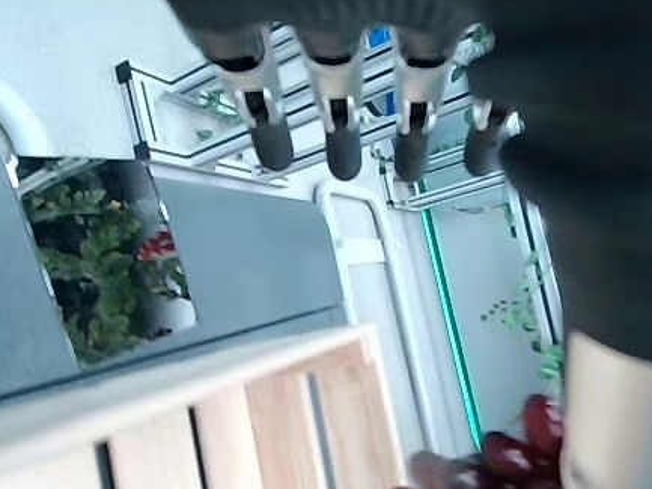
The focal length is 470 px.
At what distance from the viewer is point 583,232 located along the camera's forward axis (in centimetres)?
5.7

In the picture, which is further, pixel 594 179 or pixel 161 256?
pixel 161 256

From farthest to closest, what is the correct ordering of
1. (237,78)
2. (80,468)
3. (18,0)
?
1. (18,0)
2. (80,468)
3. (237,78)

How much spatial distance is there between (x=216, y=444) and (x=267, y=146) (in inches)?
11.64

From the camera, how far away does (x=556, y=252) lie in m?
0.064

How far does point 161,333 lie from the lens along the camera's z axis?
0.396 meters

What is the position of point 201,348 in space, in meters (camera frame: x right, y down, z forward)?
(-0.108, 0.092, 0.426)

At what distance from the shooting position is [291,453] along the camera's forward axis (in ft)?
1.300

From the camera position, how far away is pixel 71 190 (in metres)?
0.374

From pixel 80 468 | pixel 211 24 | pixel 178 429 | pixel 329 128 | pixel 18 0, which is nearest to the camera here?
pixel 211 24

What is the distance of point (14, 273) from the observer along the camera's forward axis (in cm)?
32.0

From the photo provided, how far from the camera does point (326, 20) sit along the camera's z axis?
0.084 meters

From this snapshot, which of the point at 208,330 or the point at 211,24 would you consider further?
the point at 208,330

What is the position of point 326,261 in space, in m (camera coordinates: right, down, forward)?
(0.001, 0.023, 0.683)

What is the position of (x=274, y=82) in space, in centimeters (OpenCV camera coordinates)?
(-1.4, -4.6, 14.6)

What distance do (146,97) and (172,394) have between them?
1074 millimetres

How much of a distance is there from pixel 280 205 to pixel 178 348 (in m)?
0.261

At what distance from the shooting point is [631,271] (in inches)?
2.18

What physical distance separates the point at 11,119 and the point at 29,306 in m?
0.737

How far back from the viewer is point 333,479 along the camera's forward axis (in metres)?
0.376

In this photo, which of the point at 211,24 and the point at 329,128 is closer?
the point at 211,24

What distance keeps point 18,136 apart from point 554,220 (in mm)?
1038

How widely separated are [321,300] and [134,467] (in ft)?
1.133
